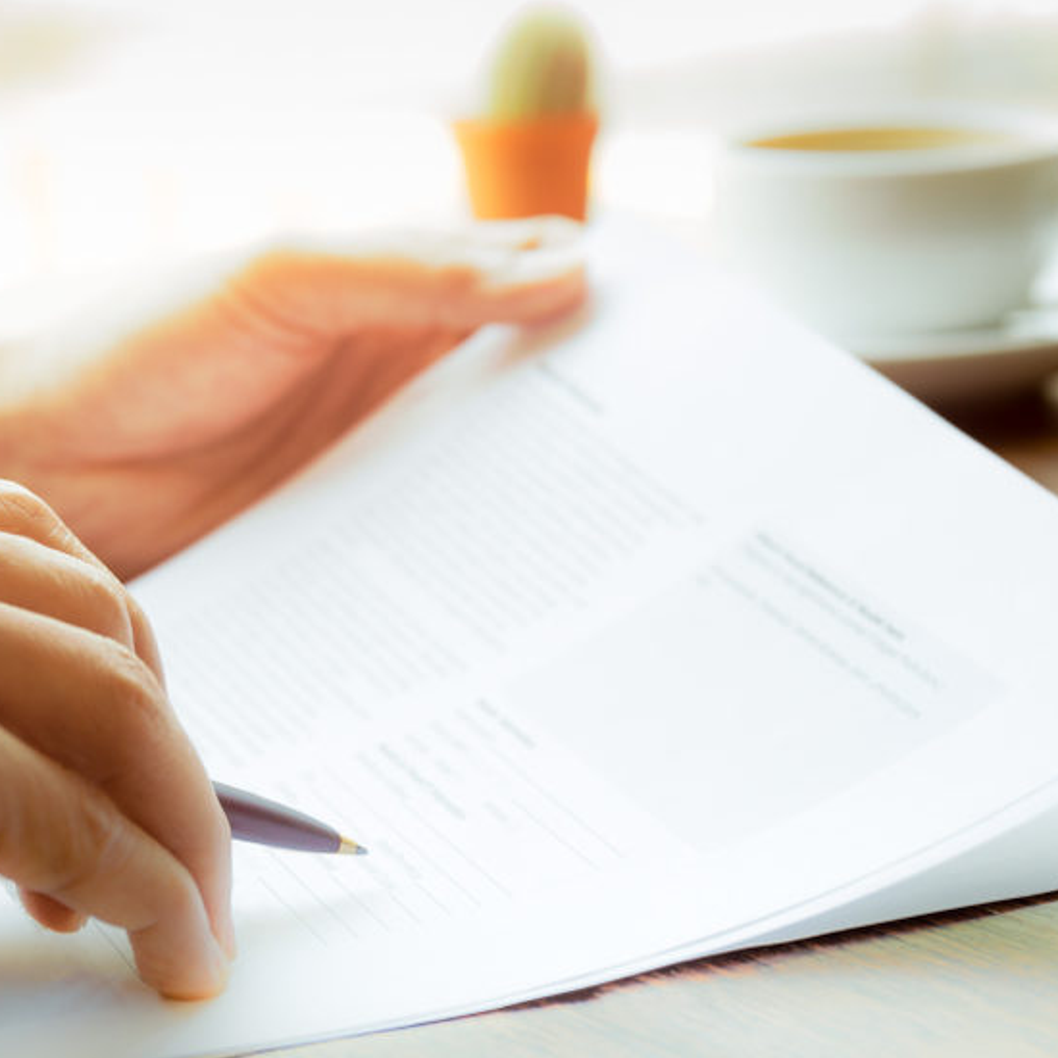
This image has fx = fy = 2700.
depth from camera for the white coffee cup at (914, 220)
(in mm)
653 mm
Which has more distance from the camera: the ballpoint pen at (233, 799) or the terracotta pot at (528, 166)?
The terracotta pot
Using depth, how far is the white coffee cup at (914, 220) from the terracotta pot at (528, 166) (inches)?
5.4 in
